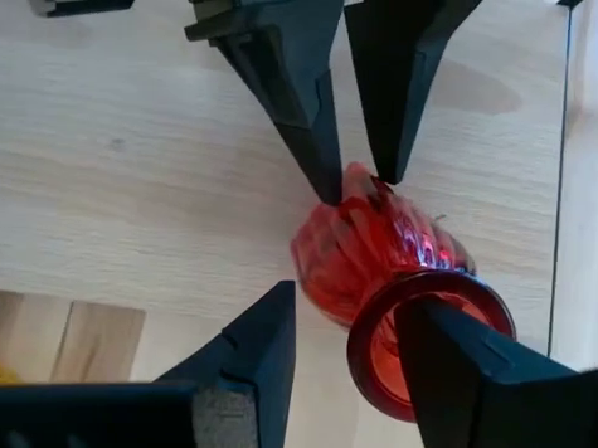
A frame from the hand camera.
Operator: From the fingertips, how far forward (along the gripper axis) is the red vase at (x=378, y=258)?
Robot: 0.024 m more.
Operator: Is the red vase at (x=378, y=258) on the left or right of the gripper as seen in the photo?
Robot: Right, I think.
